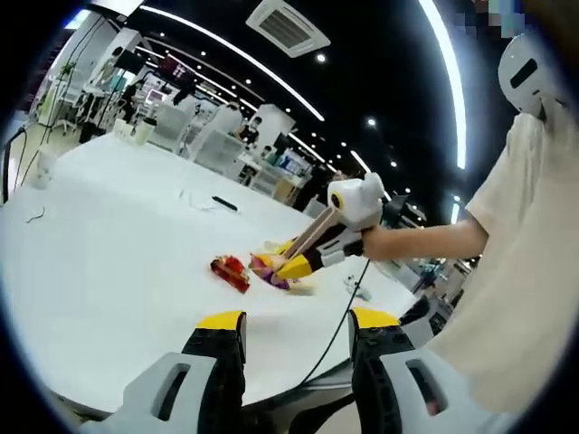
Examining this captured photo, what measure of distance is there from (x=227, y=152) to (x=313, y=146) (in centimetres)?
387.6

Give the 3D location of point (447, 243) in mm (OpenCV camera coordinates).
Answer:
(282, 40, 268)

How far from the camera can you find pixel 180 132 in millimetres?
1416

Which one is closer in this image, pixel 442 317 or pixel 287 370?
pixel 287 370

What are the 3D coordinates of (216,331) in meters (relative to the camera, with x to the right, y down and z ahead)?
(-0.036, 0.052, 0.075)

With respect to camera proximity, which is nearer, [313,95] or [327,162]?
[313,95]

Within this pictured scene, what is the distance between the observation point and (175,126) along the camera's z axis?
1.341 meters

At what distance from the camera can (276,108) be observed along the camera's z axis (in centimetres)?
508.5

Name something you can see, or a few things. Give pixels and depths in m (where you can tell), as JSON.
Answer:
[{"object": "white table", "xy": [118, 244]}, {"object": "cream shirt", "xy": [516, 298]}, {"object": "snack packets", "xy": [268, 266], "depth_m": 0.255}, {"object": "red packet", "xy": [231, 272], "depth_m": 0.374}]

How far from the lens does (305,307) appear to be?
17.96 inches

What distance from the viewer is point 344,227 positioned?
0.924 ft

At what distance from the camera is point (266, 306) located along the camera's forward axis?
0.380m

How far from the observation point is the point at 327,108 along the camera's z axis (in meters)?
3.864

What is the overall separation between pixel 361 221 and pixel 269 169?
316.6cm

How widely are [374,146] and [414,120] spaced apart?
166.5 cm

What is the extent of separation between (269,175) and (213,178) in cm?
236.4

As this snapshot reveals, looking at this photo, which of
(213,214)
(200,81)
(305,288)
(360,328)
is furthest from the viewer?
(200,81)

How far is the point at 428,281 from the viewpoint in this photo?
4.093m
